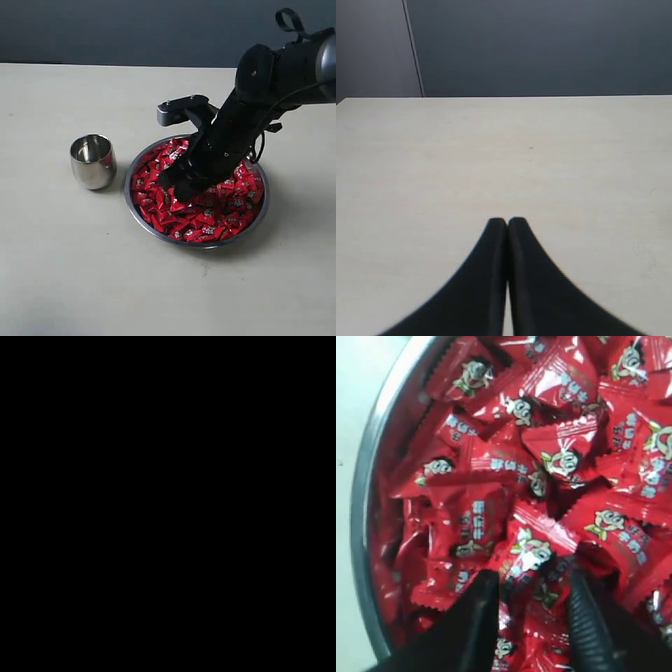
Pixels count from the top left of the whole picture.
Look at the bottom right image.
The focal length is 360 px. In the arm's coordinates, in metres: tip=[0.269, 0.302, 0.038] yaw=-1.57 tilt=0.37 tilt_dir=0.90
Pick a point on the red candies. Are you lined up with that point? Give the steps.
Red candies: at (656, 461)
Where the gripper would land: (542, 583)
Gap right in the picture ≈ 0.036 m
Gap up in the picture ≈ 0.044 m
Picture right, in the arm's axes = (cos(yaw), sin(yaw)) = (cos(-1.57), sin(-1.57)) = (0.001, -1.000)
Picture up, in the arm's axes = (-sin(yaw), cos(yaw)) = (1.000, 0.001)
Move = gap right × picture right + gap up × picture up = 0.036 × (0.001, -1.000) + 0.044 × (1.000, 0.001) = (0.044, -0.036) m
Goal = tip + move = (0.269, 0.302) + (0.044, -0.036) = (0.313, 0.266) m
Distance to move = √(0.044² + (-0.036)²) = 0.057 m
Lined up (within 0.02 m)? 0.057 ≥ 0.02, so no
